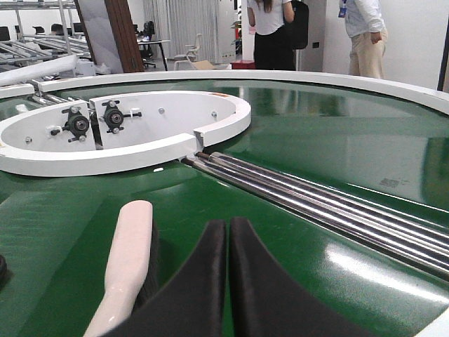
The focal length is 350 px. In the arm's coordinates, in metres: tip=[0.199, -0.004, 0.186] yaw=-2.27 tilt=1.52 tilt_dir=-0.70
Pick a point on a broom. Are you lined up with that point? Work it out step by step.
Broom: at (130, 253)
Where the gripper would land if lowered straight down: (224, 243)
Offset right in the image ≈ -0.087 m
Offset up in the image ≈ 0.155 m (measured in the arm's xy plane; from this camera angle, the point appears below the landing spot)
Image right, in the arm's axes = (cos(yaw), sin(yaw)) = (cos(-2.27), sin(-2.27)) = (-0.644, -0.765)
Image up, in the arm's axes = (-sin(yaw), cos(yaw)) = (0.765, -0.644)
Move = offset right × image right + offset up × image up = -0.087 × (-0.644, -0.765) + 0.155 × (0.765, -0.644) = (0.175, -0.033) m
New position = tip + move = (0.199, -0.004) + (0.175, -0.033) = (0.374, -0.037) m
Distance to move = √(0.175² + (-0.033)²) = 0.178 m
Lined up (within 0.02 m)? 0.178 ≥ 0.02, so no
